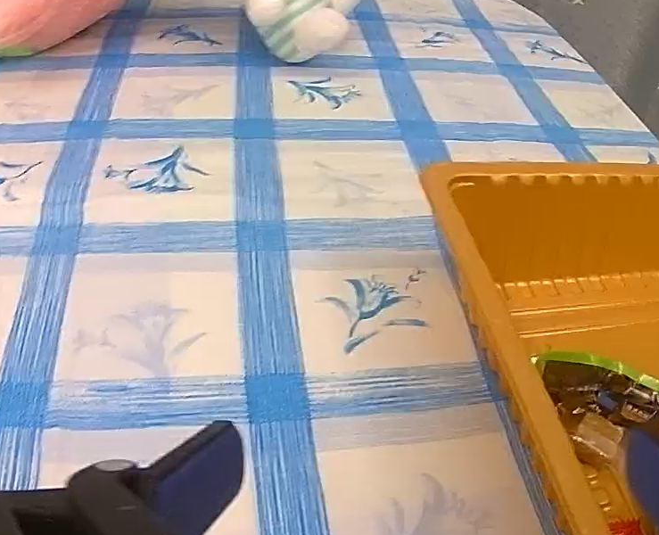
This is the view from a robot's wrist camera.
Work out how far pixel x=306, y=295 is from the camera's viewpoint.
(A) 13.7 inches
(B) 6.3 inches
(C) 20.3 inches
(D) 9.3 inches
=> A
Work out how far the green-rimmed pack at x=611, y=387 is from pixel x=383, y=99.
(A) 6.8 inches
(B) 12.0 inches
=> B
Does the gap between the lens and the green-rimmed pack at x=611, y=387 exceed 5.3 inches?
(A) No
(B) Yes
=> B
